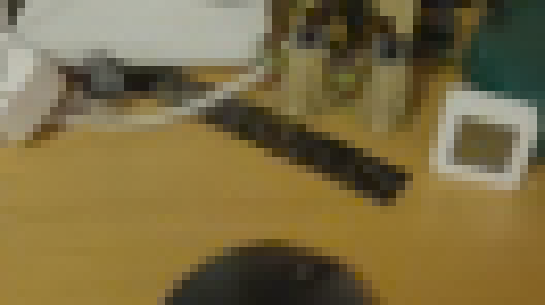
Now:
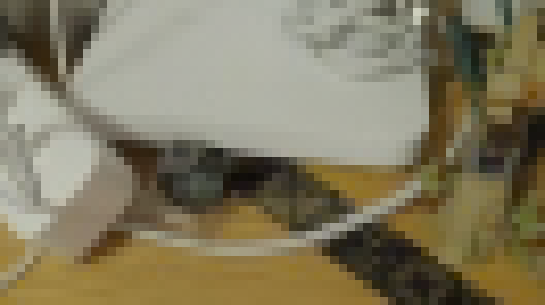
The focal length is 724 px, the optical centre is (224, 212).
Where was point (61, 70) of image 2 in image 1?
[5, 23]
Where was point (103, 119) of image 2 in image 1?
[38, 47]
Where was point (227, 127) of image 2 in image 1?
[125, 44]
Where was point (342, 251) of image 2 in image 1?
[215, 116]
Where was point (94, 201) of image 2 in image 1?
[37, 93]
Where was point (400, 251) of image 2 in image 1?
[256, 112]
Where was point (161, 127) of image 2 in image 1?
[78, 52]
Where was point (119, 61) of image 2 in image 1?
[46, 14]
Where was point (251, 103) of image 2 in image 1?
[142, 30]
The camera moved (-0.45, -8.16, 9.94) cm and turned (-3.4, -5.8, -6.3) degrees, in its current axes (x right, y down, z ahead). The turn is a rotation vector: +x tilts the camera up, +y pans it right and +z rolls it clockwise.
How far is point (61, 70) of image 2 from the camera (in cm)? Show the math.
Same point in image 1: (5, 23)
Lens distortion: too large to triangulate
Depth: about 29.5 cm
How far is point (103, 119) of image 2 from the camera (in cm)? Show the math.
Same point in image 1: (38, 47)
Lens distortion: too large to triangulate
Depth: about 27.7 cm
